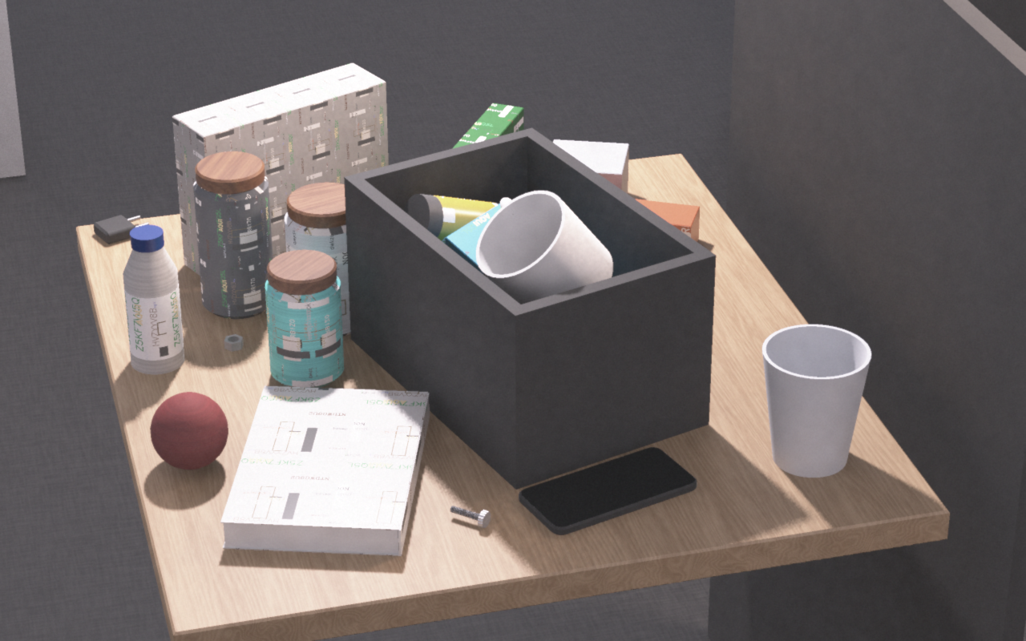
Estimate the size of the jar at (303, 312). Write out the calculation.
Actual size: about 12.4 cm
Edges: (301, 250), (307, 387)
Size in the image = sqrt((307 - 301)^2 + (387 - 250)^2) = 137 px
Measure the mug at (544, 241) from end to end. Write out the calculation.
Actual size: about 10.0 cm
Edges: (477, 261), (587, 229)
Size in the image = sqrt((587 - 477)^2 + (261 - 229)^2) = 115 px
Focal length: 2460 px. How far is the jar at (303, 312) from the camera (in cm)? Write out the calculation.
Depth = focal length * actual size / size in the image = 2460 * 12.4 / 137 = 222.7 cm
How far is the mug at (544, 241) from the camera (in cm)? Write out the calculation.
Depth = focal length * actual size / size in the image = 2460 * 10.0 / 115 = 213.9 cm
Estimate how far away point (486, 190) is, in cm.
230.5
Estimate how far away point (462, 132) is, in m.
4.27
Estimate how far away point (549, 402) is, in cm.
206.7
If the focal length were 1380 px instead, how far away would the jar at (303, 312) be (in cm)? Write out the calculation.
Depth = focal length * actual size / size in the image = 1380 * 12.4 / 137 = 124.9 cm
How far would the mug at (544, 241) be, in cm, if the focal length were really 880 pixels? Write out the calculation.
Depth = focal length * actual size / size in the image = 880 * 10.0 / 115 = 76.5 cm
